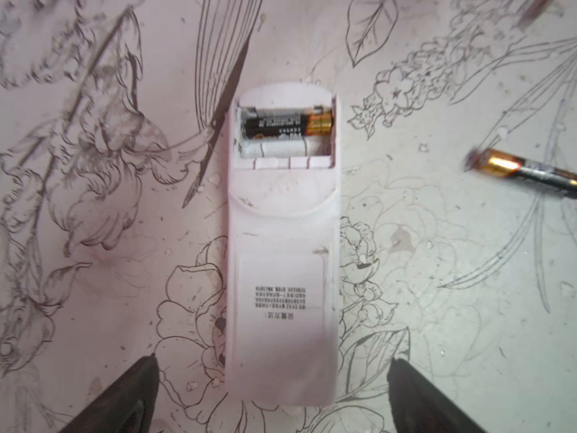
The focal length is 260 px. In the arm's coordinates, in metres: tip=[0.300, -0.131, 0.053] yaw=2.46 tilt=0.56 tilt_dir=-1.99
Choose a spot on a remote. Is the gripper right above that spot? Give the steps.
Remote: pixel (282, 240)
Spot straight below the gripper: (279, 344)
Gap right in the picture ≈ 0.002 m
Gap up in the picture ≈ 0.047 m
Picture right, in the arm's axes = (cos(yaw), sin(yaw)) = (cos(2.46), sin(2.46)) = (-0.777, 0.630)
Picture up, in the arm's axes = (-sin(yaw), cos(yaw)) = (-0.630, -0.777)
Move = gap right · picture right + gap up · picture up = 0.002 · (-0.777, 0.630) + 0.047 · (-0.630, -0.777) = (-0.031, -0.035) m
Target = tip + move = (0.300, -0.131) + (-0.031, -0.035) = (0.269, -0.166) m
Distance to move = √((-0.031)² + (-0.035)²) = 0.047 m
Lined up (within 0.02 m)? 0.047 ≥ 0.02, so no
